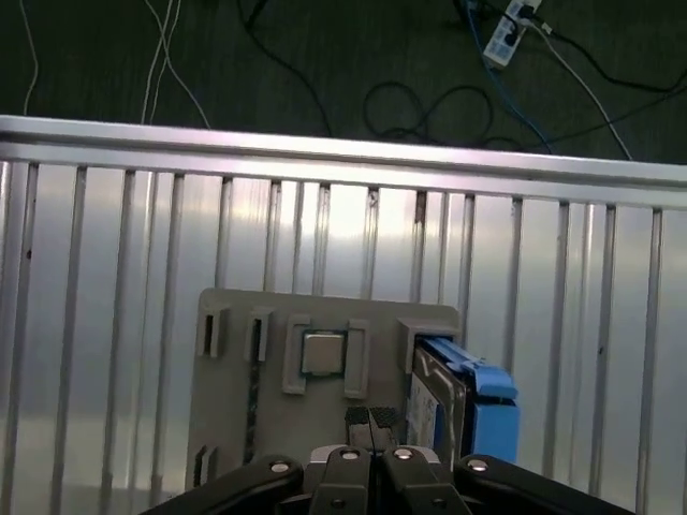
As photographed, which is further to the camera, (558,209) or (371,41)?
(371,41)

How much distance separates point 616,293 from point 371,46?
3.501ft

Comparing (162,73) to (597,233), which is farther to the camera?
(162,73)

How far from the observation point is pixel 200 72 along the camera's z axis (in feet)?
3.921

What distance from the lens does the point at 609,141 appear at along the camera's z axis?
1.210 metres

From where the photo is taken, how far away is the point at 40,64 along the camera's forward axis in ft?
3.941

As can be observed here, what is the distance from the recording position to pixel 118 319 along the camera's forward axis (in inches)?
13.72

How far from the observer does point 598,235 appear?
1.160ft

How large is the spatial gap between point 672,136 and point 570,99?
1.042 feet

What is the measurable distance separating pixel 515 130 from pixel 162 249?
44.57 inches

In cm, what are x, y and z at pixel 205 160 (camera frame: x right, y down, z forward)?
(-11.1, -8.4, 34.9)

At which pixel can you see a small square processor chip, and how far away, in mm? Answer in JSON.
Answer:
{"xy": [321, 351], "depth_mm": 329}

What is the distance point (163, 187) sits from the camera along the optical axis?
0.348 m

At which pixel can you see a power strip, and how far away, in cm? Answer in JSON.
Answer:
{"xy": [506, 31], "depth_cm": 118.5}

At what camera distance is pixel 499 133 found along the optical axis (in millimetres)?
1204

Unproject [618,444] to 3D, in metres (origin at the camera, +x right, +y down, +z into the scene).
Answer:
(0.230, 0.151, 0.349)

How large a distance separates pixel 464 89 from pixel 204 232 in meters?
1.076

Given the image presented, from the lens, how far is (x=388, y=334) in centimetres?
33.8

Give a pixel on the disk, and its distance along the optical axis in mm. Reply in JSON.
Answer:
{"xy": [449, 399], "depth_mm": 213}
